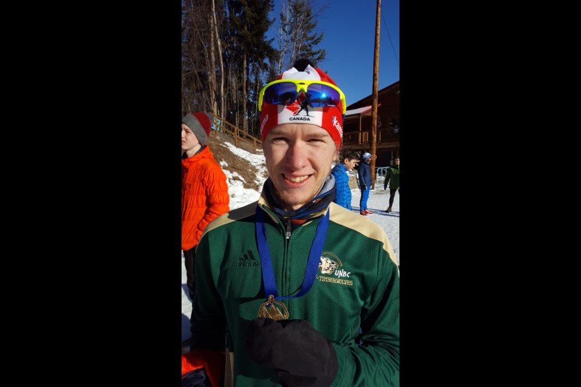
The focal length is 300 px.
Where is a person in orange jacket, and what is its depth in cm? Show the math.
Location: (198, 187)
Edge pixels: (192, 299), (200, 112)
Apparent size = √((200 − 192)² + (299 − 112)²) = 187 px
Physical size ≈ 131.2 cm
Distance from the camera = focal length × physical size ÷ apparent size = 300 × 131.2 ÷ 187 = 210.5 cm
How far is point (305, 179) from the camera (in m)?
1.038
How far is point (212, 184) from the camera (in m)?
2.098
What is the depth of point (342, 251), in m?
1.032
